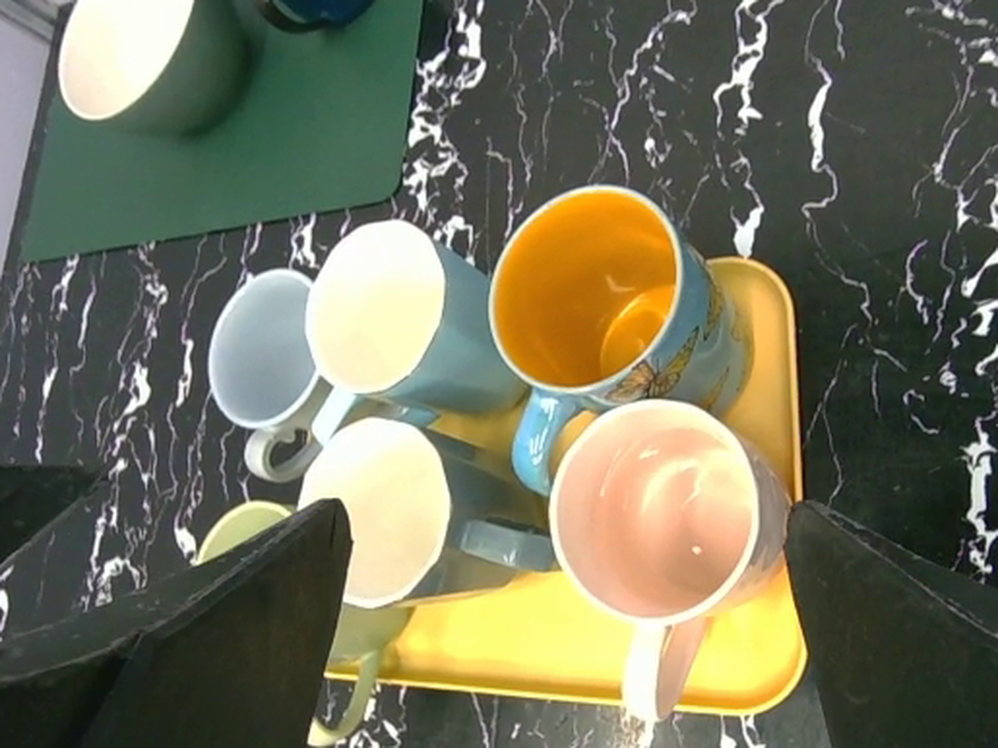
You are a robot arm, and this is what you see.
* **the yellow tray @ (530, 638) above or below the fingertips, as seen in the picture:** below
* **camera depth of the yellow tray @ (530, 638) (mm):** 404
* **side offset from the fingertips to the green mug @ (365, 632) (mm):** 110 to the left
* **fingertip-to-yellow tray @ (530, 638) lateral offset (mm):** 21 to the left
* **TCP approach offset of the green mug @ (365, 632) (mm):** 94
